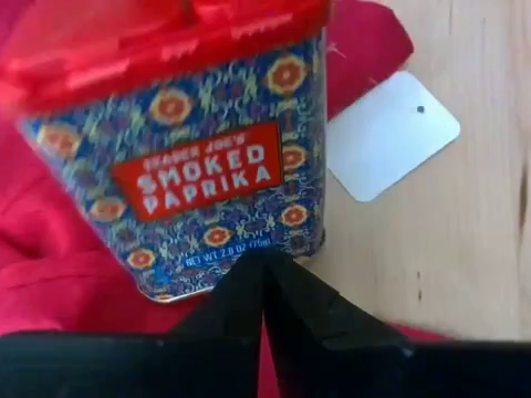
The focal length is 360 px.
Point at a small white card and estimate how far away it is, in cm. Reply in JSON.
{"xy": [394, 128], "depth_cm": 14.5}
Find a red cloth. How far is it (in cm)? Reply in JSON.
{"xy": [28, 274], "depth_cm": 11.9}
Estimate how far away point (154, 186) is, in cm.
8.2
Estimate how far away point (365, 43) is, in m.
0.14
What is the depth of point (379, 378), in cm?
3.9
